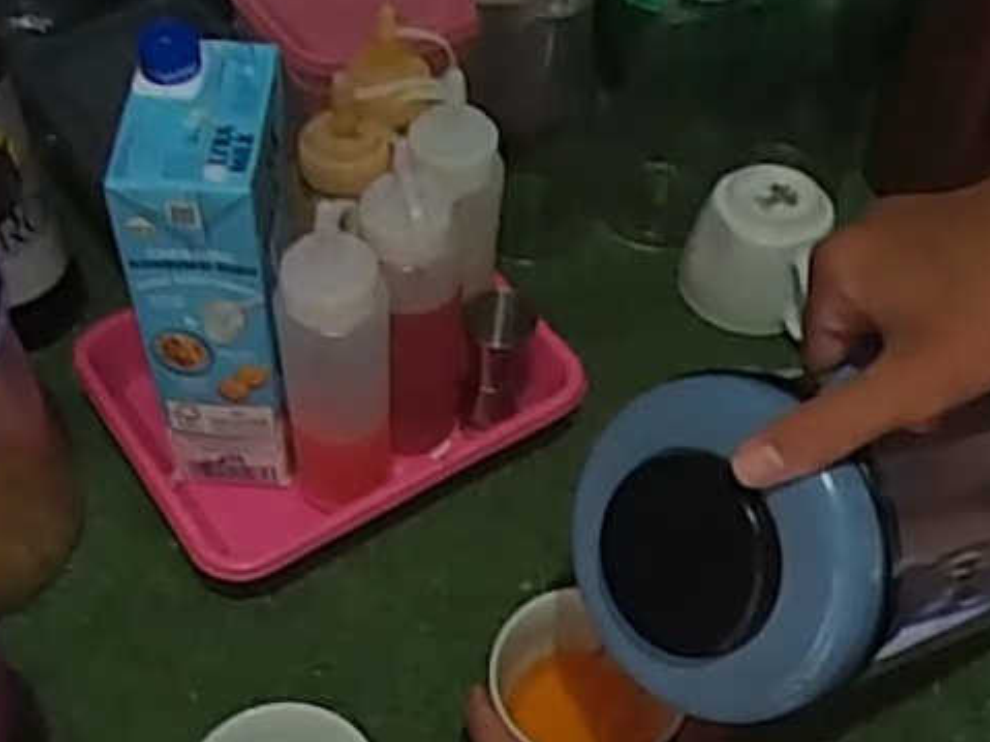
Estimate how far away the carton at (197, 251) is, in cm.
54.9
